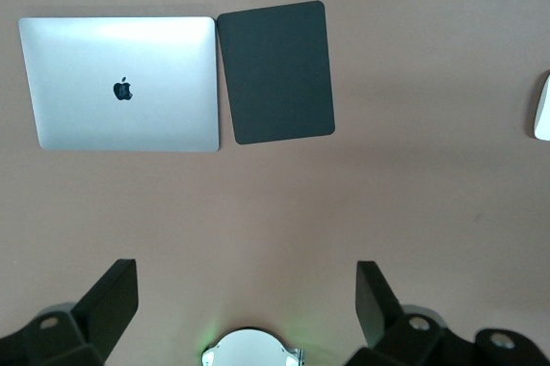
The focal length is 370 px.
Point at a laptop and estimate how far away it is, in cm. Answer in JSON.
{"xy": [119, 84], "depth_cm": 58.8}
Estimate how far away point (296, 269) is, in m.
0.678
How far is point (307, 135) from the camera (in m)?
0.611
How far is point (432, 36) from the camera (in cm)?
56.6
